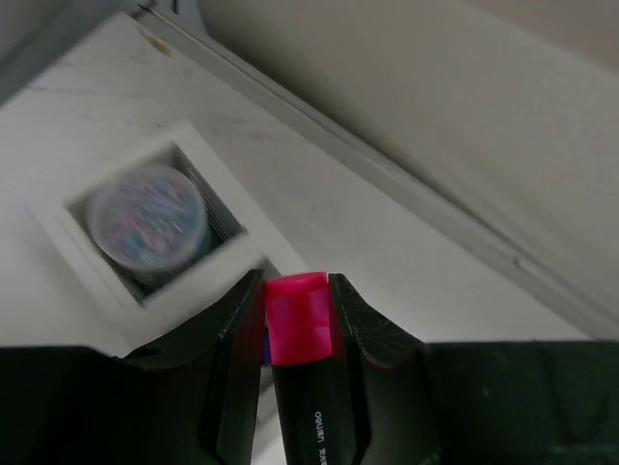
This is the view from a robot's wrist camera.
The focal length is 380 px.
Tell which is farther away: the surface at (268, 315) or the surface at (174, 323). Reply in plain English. Of the surface at (268, 315) and the surface at (174, 323), the one with the larger depth is the surface at (174, 323).
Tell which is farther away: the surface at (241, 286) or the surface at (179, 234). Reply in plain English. Of the surface at (241, 286) and the surface at (179, 234), the one with the larger depth is the surface at (179, 234).
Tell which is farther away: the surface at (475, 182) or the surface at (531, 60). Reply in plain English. Of the surface at (475, 182) and the surface at (531, 60), the one with the larger depth is the surface at (475, 182).
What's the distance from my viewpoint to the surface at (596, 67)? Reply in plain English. The scene depth at the surface at (596, 67) is 24.9 centimetres.
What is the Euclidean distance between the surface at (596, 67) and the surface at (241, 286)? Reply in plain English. distance from the surface at (596, 67) to the surface at (241, 286) is roughly 27.9 centimetres
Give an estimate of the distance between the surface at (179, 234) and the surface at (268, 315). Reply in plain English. The surface at (179, 234) and the surface at (268, 315) sit about 13.8 centimetres from each other.
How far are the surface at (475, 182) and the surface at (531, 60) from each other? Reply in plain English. Taking depth into account, the surface at (475, 182) and the surface at (531, 60) are 15.2 centimetres apart.
